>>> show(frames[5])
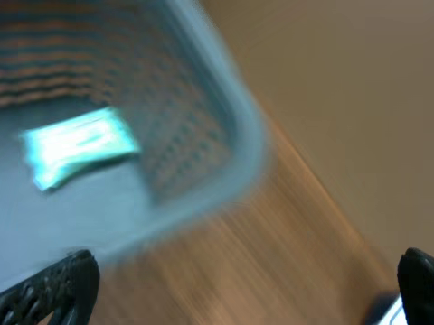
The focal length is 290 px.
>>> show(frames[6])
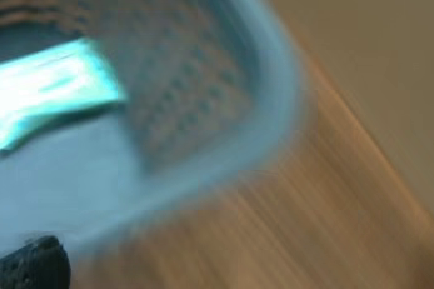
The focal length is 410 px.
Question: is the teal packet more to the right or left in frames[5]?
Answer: left

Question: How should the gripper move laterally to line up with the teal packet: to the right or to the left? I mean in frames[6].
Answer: left

